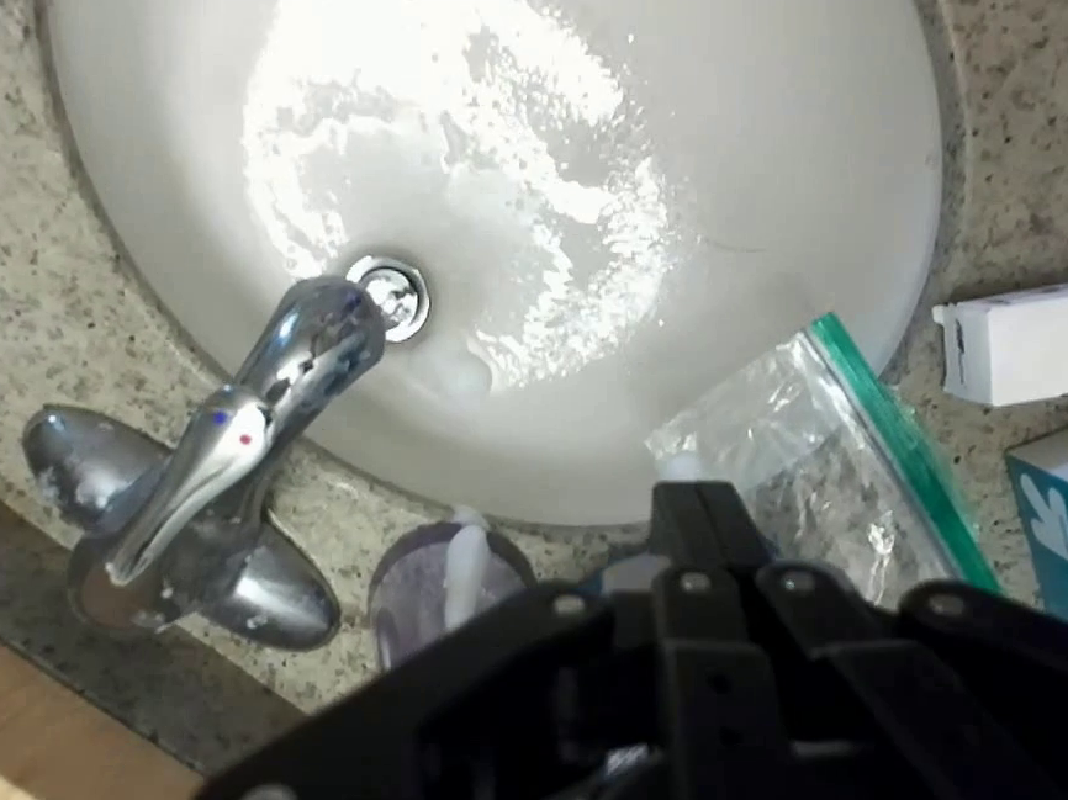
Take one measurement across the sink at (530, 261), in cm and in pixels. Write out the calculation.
Real size: about 35.8 cm
Endpoints: (132, 261), (930, 261)
Apparent size = 930 - 132 = 798 px
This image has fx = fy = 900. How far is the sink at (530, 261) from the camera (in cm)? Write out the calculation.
Distance = focal length * real size / apparent size = 900 * 35.8 / 798 = 40.4 cm
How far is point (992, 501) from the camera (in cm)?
43.2
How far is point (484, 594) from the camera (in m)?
0.382
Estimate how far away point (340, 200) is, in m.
0.398
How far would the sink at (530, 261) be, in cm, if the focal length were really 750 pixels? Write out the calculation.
Distance = focal length * real size / apparent size = 750 * 35.8 / 798 = 33.6 cm
